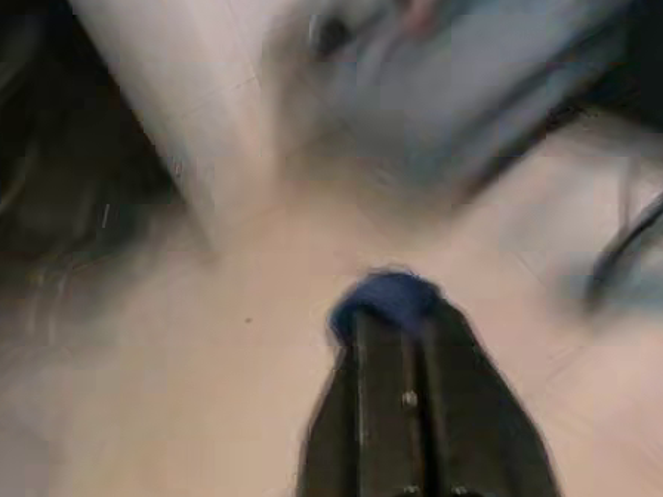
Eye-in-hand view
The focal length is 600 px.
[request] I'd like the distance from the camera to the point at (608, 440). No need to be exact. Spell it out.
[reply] nine hundred millimetres
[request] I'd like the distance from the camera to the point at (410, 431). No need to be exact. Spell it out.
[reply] seventy-six millimetres
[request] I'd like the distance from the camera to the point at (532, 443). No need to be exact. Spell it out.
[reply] seventy-four millimetres
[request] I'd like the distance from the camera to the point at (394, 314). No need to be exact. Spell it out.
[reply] ninety-three millimetres
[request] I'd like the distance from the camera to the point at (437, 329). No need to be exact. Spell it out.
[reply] eighty-seven millimetres
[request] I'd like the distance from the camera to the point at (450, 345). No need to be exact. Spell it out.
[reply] eighty-four millimetres
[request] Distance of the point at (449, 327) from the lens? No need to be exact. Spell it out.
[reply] eighty-seven millimetres
